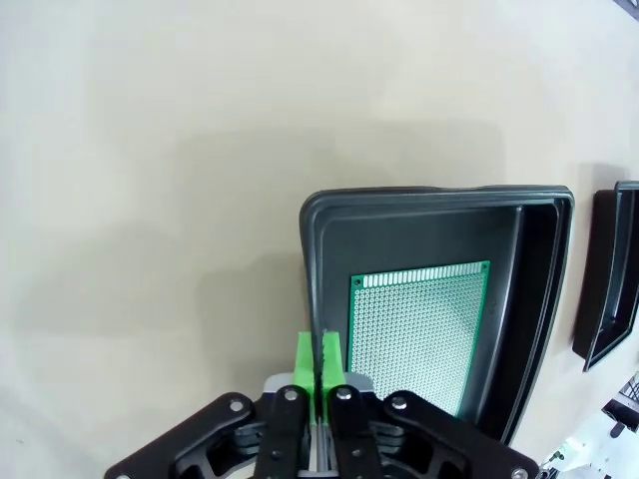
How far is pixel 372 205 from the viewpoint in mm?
117

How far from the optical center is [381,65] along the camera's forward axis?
16.8cm

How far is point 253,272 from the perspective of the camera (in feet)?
0.565

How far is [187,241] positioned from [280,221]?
45mm

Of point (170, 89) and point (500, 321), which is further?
point (500, 321)

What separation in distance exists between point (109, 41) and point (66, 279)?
113mm

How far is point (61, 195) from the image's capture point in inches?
5.21

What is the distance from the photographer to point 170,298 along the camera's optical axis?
0.528 ft

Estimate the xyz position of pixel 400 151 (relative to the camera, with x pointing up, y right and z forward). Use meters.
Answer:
(0.049, 0.043, 0.183)

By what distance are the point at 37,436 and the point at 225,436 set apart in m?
0.170

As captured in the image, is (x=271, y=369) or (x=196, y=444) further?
(x=271, y=369)

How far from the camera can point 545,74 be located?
0.684 feet

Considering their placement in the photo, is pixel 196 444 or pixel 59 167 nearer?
pixel 196 444

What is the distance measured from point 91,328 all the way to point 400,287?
0.494 feet

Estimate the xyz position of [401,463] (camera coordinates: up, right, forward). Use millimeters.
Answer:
(-69, 26, 96)

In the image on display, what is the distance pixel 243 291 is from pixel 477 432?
0.407 ft

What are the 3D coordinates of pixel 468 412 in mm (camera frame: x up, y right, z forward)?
(-104, 92, 191)

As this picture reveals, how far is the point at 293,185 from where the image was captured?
0.554ft

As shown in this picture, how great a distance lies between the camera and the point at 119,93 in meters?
0.132

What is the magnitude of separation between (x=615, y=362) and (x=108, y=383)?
23.97 inches

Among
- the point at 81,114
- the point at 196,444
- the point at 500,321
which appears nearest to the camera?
the point at 196,444

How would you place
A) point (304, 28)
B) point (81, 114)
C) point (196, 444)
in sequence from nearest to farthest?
point (196, 444)
point (81, 114)
point (304, 28)

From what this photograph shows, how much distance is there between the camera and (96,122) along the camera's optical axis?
13.1 centimetres
